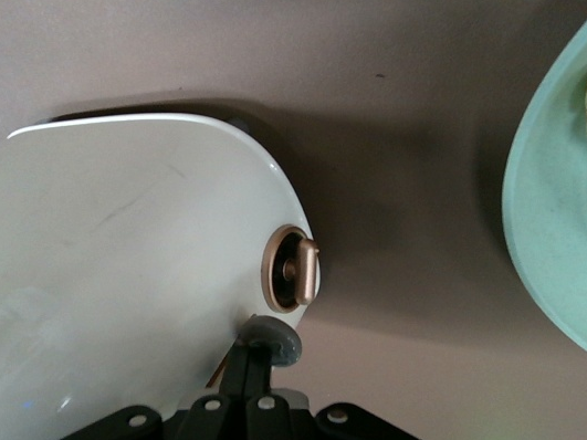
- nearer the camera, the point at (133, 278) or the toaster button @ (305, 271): The point at (133, 278).
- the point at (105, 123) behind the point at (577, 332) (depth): 4.3 cm.
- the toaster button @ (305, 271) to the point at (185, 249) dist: 5.8 cm.
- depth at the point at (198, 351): 14.7 cm.
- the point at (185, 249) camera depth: 15.2 cm.
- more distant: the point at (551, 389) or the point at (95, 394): The point at (551, 389).
